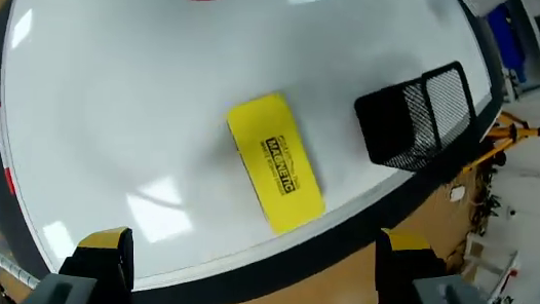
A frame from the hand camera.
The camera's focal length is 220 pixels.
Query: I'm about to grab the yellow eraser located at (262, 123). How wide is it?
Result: Something like 4.8 cm.
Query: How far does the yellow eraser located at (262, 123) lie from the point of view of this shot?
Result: About 16.6 cm from the camera.
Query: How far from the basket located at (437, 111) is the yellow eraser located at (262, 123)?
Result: About 24.8 cm.
